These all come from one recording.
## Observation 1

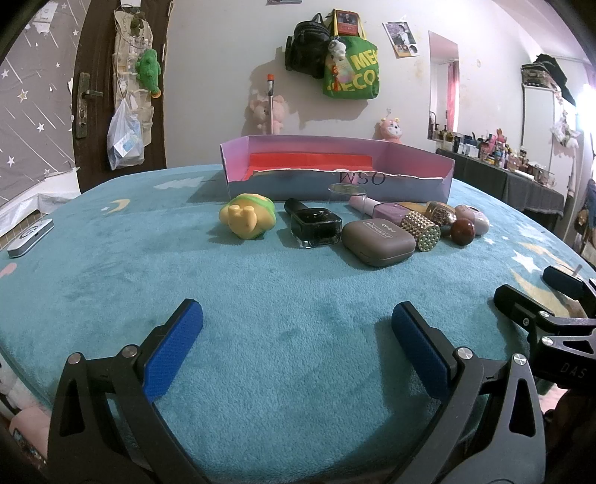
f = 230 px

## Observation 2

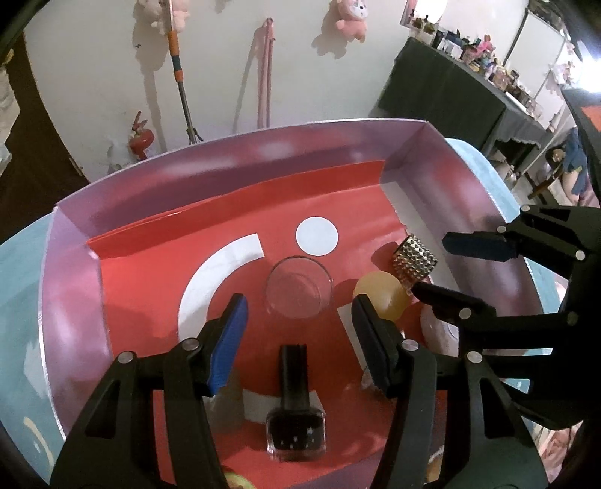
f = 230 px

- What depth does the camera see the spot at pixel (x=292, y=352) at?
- around 124 mm
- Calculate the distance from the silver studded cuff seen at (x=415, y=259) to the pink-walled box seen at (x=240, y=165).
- around 140 mm
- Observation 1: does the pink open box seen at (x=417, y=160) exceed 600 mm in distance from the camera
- no
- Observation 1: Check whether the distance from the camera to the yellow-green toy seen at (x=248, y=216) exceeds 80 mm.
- yes
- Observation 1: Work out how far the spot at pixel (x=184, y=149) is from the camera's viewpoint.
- around 1250 mm
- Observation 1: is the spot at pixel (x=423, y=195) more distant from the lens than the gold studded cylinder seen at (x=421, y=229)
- yes
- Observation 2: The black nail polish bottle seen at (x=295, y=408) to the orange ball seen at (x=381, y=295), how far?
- around 90 mm
